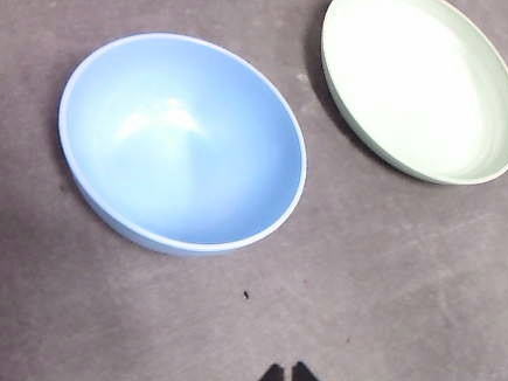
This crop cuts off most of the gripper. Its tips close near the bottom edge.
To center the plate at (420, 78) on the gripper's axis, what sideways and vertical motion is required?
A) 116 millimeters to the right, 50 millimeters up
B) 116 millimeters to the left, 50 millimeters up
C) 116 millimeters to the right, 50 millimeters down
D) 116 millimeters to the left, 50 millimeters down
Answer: A
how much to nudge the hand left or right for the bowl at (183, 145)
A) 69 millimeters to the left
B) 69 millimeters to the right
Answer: A
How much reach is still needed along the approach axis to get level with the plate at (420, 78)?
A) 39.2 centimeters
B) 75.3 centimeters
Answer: A
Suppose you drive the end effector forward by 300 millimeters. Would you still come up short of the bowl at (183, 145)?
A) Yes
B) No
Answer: B
